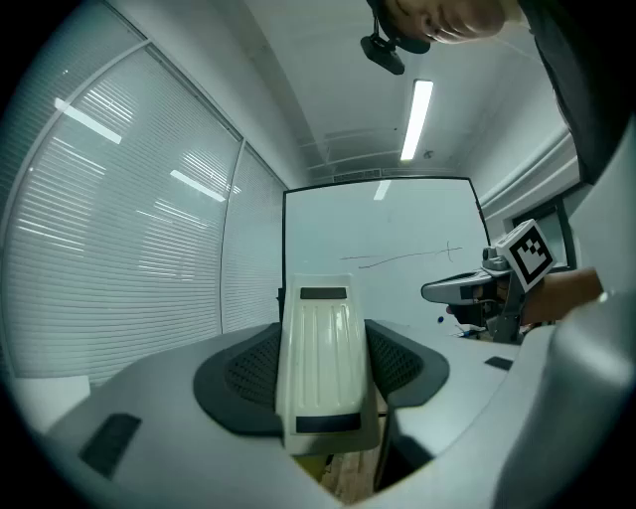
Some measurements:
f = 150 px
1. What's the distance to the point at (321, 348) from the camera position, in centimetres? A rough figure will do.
8
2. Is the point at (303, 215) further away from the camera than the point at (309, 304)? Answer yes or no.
Yes
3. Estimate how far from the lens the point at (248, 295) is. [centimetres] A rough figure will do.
111
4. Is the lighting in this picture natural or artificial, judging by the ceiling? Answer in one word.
Artificial
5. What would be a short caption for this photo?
Fisheye view of an office room
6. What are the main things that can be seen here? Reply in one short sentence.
There is a whiteboard, window blinds, a ceiling light, part of a person's face, a device with a black-and-white square marker, and a pale ridged object with dark strips.
